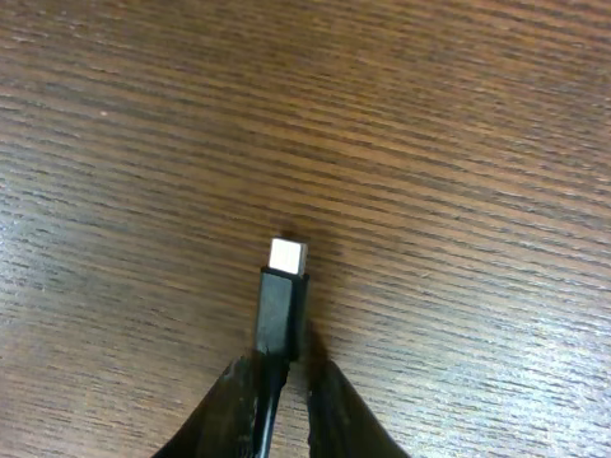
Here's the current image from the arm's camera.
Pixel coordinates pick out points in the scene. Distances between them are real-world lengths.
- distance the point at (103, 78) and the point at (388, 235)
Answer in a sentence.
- It's about 6.8 centimeters.
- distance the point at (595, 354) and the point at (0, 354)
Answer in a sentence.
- It's about 14.3 centimeters.
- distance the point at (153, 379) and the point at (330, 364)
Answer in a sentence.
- It's about 4.6 centimeters.
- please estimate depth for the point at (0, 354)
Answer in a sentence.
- The point at (0, 354) sits about 10.1 centimeters away.
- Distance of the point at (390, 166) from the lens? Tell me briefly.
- Approximately 8.5 centimeters.
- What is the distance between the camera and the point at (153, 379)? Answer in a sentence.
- It's roughly 10.1 centimeters from the lens.
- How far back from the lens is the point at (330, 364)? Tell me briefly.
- About 8.9 centimeters from the camera.
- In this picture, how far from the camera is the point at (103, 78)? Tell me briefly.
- Maybe 8.3 centimeters.
